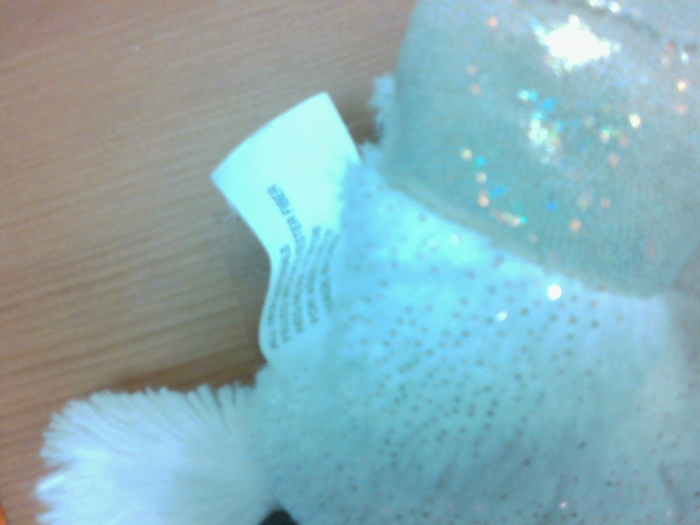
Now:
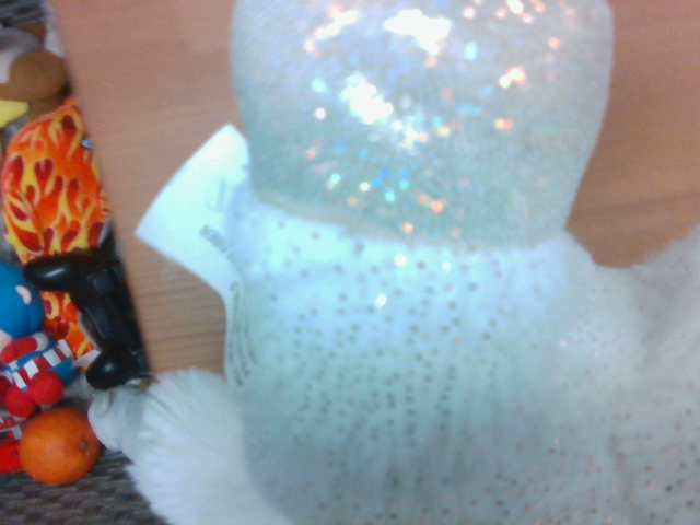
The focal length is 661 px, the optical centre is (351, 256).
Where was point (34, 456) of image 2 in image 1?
out of view
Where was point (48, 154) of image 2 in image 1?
out of view
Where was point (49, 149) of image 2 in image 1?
out of view
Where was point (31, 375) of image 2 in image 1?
out of view
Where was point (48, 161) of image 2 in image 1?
out of view
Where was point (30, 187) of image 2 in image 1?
out of view
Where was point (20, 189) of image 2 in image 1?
out of view
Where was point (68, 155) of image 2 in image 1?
out of view
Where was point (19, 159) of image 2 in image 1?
out of view
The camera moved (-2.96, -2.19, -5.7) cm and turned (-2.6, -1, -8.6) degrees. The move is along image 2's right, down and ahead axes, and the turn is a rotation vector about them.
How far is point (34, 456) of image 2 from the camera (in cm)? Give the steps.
Match in image 1: out of view, so can't triangulate
Depth by eye ≈ 63.6 cm
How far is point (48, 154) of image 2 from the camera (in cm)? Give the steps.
Match in image 1: out of view, so can't triangulate
Depth by eye ≈ 55.4 cm
